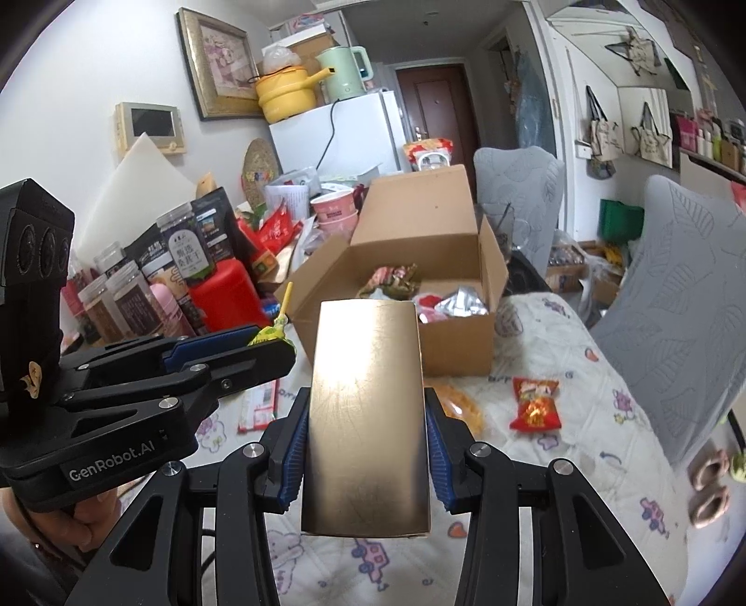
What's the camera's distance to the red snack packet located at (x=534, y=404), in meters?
The red snack packet located at (x=534, y=404) sits about 0.230 m away.
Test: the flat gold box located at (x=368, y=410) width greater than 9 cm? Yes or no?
no
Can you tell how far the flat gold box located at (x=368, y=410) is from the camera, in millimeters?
The depth is 101 mm.
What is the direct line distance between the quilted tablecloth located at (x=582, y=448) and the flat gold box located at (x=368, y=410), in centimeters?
approx 24.0 cm
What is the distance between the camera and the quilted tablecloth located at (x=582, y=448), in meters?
That's 0.194 m.
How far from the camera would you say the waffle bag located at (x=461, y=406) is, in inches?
About 9.7 in from the camera.
